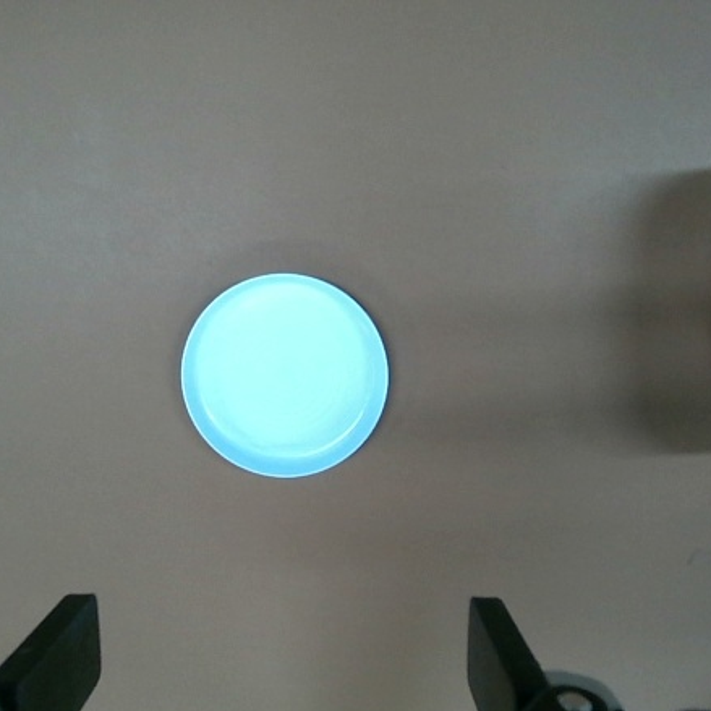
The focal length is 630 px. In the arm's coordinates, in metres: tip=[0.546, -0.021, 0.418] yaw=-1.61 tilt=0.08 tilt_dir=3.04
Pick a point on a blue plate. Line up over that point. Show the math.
Blue plate: pixel (287, 373)
Going straight down, the gripper lands at: (313, 384)
Gap right in the image ≈ -0.023 m
Gap up in the image ≈ 0.011 m
Image right, in the arm's axes = (cos(yaw), sin(yaw)) = (cos(-1.61), sin(-1.61)) = (-0.039, -0.999)
Image up, in the arm's axes = (-sin(yaw), cos(yaw)) = (0.999, -0.039)
Move = gap right × image right + gap up × image up = -0.023 × (-0.039, -0.999) + 0.011 × (0.999, -0.039) = (0.012, 0.023) m
New position = tip + move = (0.546, -0.021) + (0.012, 0.023) = (0.558, 0.002) m
Distance to move = √(0.012² + 0.023²) = 0.026 m
Already lined up (within 0.02 m)? 0.026 ≥ 0.02, so no
